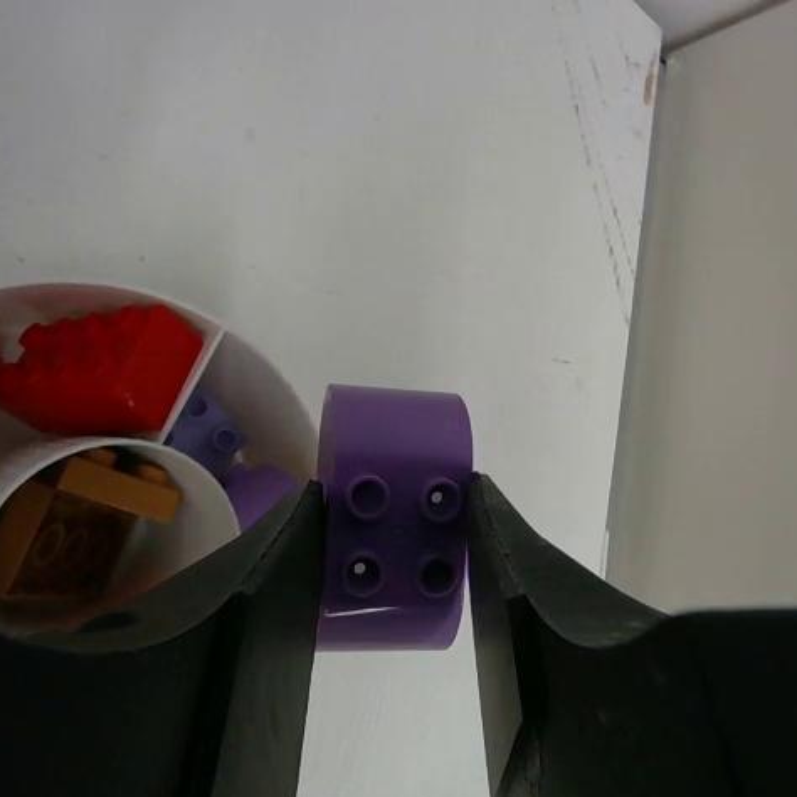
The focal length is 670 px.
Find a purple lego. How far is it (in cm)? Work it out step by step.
Pixel: (395, 449)
Opposite edges: (395, 390), (395, 648)
Apparent size = 648 − 390 = 258 px
Actual size ≈ 5.8 cm
Distance from the camera = focal length × actual size ÷ apparent size = 670 × 5.8 ÷ 258 = 15.1 cm
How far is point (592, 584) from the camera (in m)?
0.087
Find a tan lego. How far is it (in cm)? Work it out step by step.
Pixel: (105, 486)
Opposite edges: (63, 472), (176, 509)
Apparent size = √((176 − 63)² + (509 − 472)²) = 119 px
Actual size ≈ 3.2 cm
Distance from the camera = focal length × actual size ÷ apparent size = 670 × 3.2 ÷ 119 = 18.0 cm
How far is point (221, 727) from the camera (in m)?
0.069
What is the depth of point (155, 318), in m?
0.191
